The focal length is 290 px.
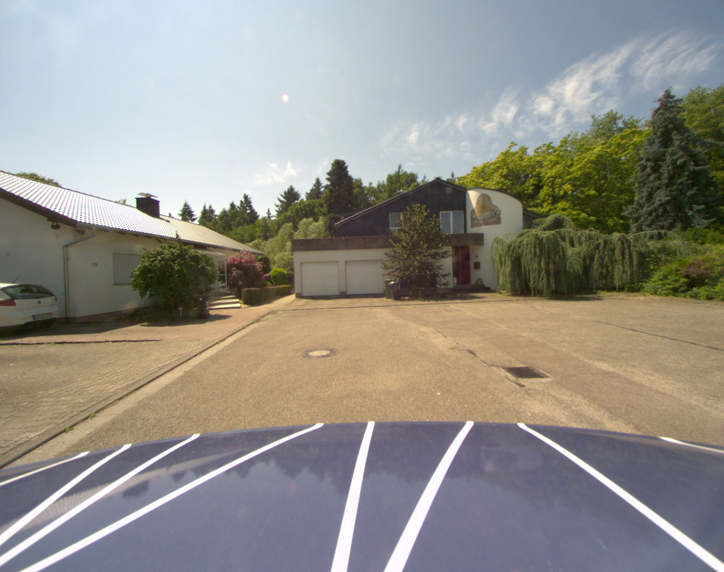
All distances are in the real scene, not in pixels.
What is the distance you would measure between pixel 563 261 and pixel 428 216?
28.2ft

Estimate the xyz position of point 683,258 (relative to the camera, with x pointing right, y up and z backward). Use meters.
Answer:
(14.56, 1.26, -12.63)

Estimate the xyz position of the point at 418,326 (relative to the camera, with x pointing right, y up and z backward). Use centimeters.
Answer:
(178, -122, -898)

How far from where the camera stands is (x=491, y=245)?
17452mm

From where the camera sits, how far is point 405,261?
626 inches

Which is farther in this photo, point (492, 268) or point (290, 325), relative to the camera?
point (492, 268)

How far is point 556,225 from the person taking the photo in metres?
16.8

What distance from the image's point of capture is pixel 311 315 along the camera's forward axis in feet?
40.9

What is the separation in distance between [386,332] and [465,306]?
6026mm

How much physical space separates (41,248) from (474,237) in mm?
19346

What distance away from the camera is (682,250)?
13009 millimetres

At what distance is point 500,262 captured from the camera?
50.4 feet

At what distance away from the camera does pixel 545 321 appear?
8.75m

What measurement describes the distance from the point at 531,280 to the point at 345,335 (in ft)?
31.9

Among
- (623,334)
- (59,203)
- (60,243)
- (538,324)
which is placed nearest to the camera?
(623,334)

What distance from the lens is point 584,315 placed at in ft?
30.6

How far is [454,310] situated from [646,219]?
1043 inches

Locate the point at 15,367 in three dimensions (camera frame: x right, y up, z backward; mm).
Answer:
(-7164, -1670, -6382)

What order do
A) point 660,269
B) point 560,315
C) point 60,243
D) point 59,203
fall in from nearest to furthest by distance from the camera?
point 560,315
point 60,243
point 59,203
point 660,269

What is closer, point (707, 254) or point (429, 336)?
point (429, 336)

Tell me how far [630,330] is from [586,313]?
9.04 ft

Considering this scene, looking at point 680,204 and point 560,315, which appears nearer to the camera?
point 560,315

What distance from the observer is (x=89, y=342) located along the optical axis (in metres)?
8.45
